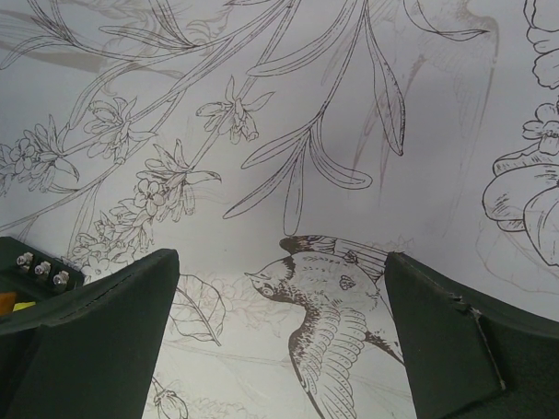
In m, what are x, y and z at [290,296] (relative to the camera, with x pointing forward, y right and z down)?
(0.190, 0.006, 0.046)

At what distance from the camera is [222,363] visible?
0.197 meters

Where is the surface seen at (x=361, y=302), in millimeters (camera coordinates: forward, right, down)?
(180, 41, 47)

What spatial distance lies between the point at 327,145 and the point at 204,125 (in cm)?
7.2

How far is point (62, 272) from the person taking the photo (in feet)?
0.722

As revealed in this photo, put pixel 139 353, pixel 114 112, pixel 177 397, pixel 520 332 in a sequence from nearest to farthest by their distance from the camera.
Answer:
pixel 520 332, pixel 139 353, pixel 177 397, pixel 114 112

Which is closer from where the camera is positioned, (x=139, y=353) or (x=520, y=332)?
(x=520, y=332)

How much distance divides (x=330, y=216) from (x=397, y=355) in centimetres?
7.6

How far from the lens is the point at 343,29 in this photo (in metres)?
0.192

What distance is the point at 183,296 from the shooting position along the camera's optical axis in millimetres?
206

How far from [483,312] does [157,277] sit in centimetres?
9.9

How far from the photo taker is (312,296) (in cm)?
18.7

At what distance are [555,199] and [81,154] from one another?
263 mm

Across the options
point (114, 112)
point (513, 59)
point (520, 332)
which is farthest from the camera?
point (114, 112)

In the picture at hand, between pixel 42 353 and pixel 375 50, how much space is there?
18.8 cm

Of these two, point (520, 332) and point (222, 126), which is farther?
point (222, 126)

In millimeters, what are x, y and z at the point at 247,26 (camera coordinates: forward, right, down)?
(207, -18, -104)

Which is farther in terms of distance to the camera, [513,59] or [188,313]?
[188,313]

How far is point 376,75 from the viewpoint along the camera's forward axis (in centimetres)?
18.6

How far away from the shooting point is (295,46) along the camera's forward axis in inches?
7.83

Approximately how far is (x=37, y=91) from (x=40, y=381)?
9.46 inches

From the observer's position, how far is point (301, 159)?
0.635ft

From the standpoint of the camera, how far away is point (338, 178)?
0.188 metres
